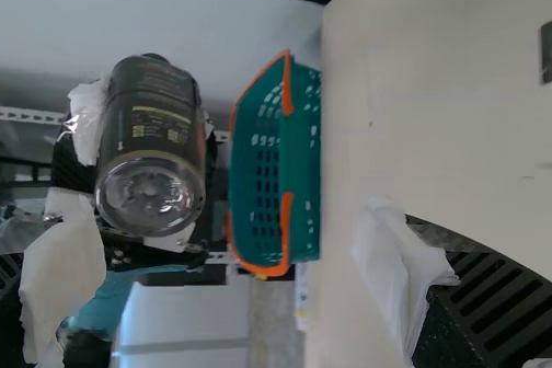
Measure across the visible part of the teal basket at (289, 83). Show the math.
Actual span ≈ 38.0 cm
Edges: (272, 275), (275, 59)
Span in pixels = √((275 − 272)² + (275 − 59)²) = 216 px
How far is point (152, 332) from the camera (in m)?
2.51
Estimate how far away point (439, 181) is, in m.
0.46
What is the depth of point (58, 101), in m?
1.22
